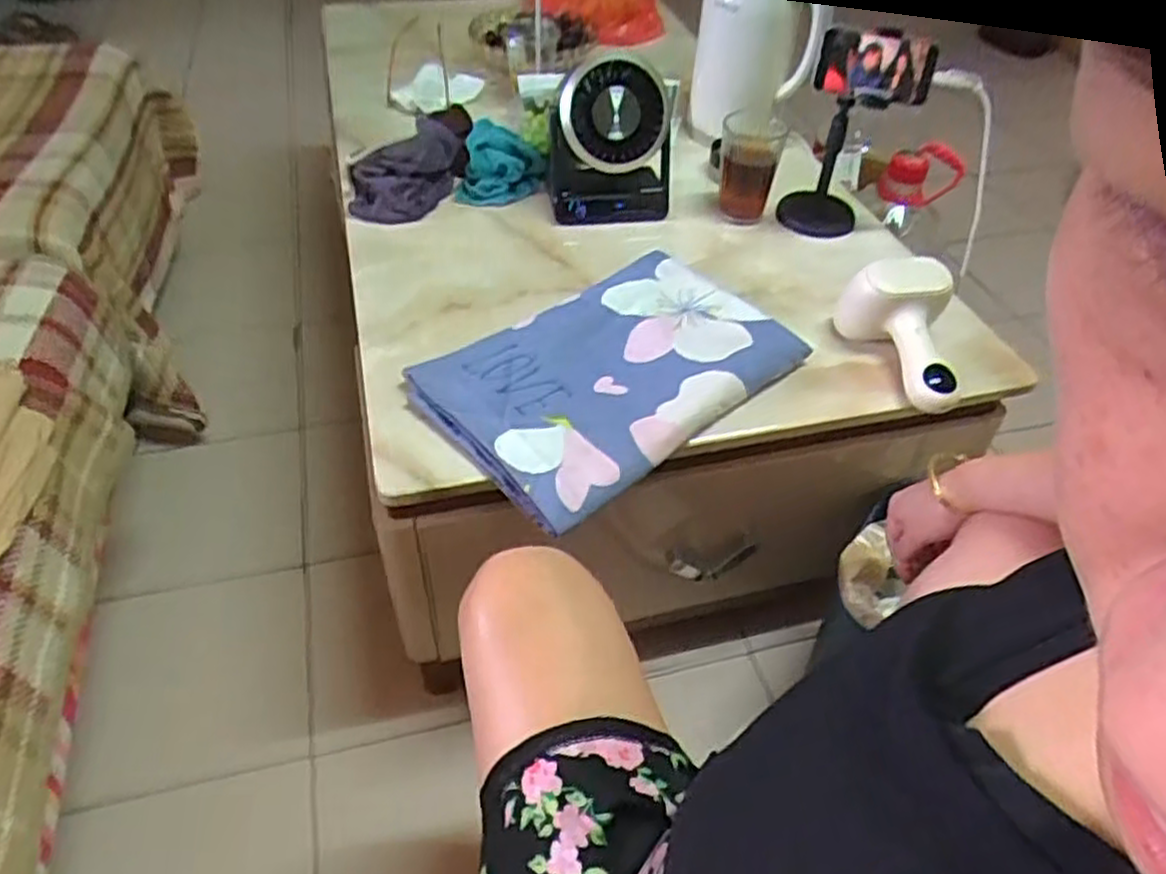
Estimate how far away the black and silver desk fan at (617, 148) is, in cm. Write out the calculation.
Opposite edges: (610, 50), (610, 224)
Real size ≈ 23.8 cm
Size in pixels = 224 - 50 = 174 px
Focal length ≈ 790 px
Depth = focal length * real size / size in pixels = 790 * 23.8 / 174 = 108.1 cm
